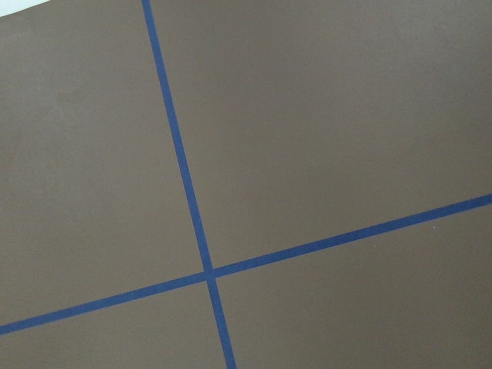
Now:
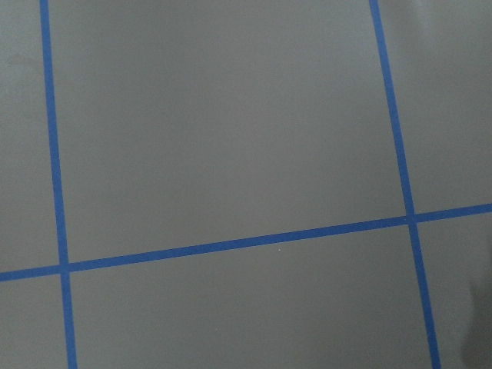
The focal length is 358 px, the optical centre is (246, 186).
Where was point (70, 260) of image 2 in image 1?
[214, 266]
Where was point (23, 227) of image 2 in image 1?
[163, 239]
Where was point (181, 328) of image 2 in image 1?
[341, 324]
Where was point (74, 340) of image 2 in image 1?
[231, 348]
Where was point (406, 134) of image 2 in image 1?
out of view
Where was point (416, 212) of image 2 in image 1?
out of view
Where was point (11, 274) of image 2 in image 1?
[159, 287]
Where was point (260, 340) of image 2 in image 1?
[431, 328]
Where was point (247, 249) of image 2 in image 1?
[398, 231]
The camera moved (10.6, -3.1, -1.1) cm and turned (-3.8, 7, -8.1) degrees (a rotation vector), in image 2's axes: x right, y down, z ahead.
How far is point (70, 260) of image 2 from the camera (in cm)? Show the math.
In image 1: (214, 266)
Lens distortion: small
With the camera's turn undone = (214, 266) rotated by (3.8, -7, 8.1) degrees = (161, 234)
Parallax in x = 161 - 70 = 91 px
Pixels from centre = 161 - 246 = -85 px
Depth = (focal length × move right - pixels from centre × move ahead) / parallax = (358 × 10.6 - (-85) × (-1.1)) / 91 = (3794.8 - 93.5) / 91 = 3701.3 / 91 = 40.7 cm
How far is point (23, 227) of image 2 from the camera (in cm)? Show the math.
In image 1: (163, 239)
Lens distortion: small
With the camera's turn undone = (163, 239) rotated by (3.8, -7, 8.1) degrees = (111, 201)
Parallax in x = 111 - 23 = 88 px
Pixels from centre = 111 - 246 = -135 px
Depth = (focal length × move right - pixels from centre × move ahead) / parallax = (358 × 10.6 - (-135) × (-1.1)) / 88 = (3794.8 - 148.5) / 88 = 3646.3 / 88 = 41.4 cm
